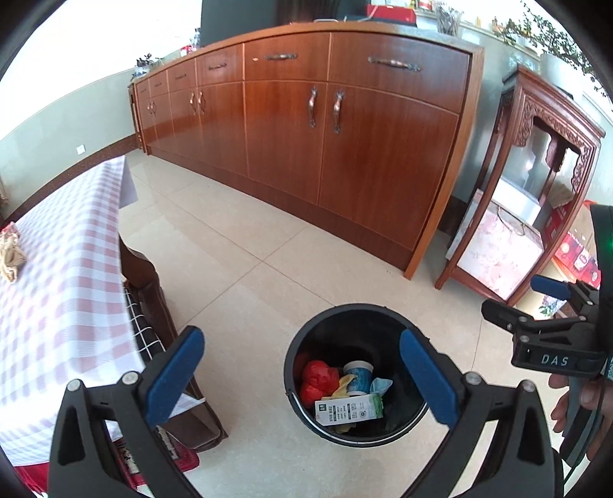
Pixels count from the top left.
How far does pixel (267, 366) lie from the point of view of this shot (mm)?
Approximately 542 mm.
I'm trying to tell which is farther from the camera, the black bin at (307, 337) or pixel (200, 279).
Pixel (200, 279).
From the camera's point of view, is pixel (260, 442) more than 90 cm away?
No.
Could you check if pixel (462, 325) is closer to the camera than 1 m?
Yes.
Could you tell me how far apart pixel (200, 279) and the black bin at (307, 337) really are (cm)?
Approximately 50.5 cm.
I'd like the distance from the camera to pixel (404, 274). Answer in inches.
Approximately 30.1 in.
